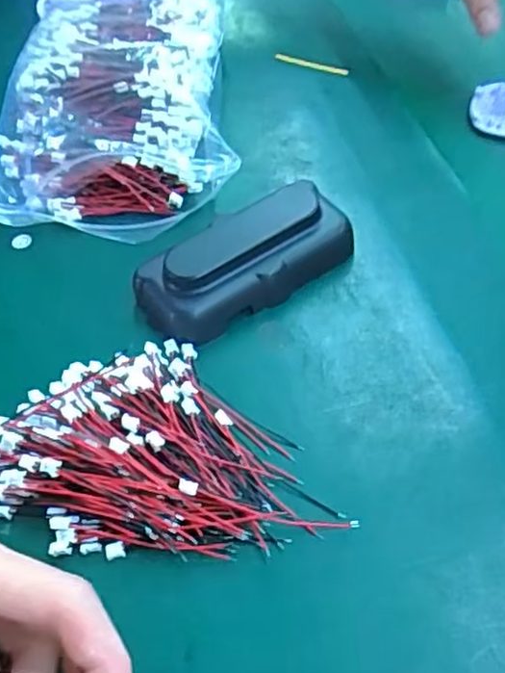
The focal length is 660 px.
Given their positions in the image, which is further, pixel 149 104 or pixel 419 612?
pixel 149 104

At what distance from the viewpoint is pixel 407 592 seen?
0.766 feet

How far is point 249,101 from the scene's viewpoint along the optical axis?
1.418 ft

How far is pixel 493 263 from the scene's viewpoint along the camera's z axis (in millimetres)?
331

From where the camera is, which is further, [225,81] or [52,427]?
[225,81]

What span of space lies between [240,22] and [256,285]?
0.860 ft

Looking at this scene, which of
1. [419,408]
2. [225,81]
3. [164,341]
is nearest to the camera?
[419,408]

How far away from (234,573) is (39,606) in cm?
7.6

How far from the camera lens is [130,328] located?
32.6 centimetres

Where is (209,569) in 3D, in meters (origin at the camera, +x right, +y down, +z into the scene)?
(-0.016, 0.088, 0.246)

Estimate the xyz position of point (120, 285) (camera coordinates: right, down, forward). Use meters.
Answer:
(-0.066, -0.025, 0.345)

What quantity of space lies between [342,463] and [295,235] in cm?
11.4

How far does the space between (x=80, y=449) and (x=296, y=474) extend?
0.294 feet

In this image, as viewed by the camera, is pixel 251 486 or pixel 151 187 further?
pixel 151 187

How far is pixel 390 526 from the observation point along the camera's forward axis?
0.250 m

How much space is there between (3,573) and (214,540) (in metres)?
0.082

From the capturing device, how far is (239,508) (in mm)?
254

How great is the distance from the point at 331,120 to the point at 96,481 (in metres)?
0.259

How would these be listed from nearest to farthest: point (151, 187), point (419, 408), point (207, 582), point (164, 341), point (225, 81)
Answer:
1. point (207, 582)
2. point (419, 408)
3. point (164, 341)
4. point (151, 187)
5. point (225, 81)

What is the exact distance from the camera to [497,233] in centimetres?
34.5

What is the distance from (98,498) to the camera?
26.0 centimetres

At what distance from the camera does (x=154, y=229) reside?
14.41 inches

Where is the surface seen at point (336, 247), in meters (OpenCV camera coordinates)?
(0.042, -0.044, 0.335)
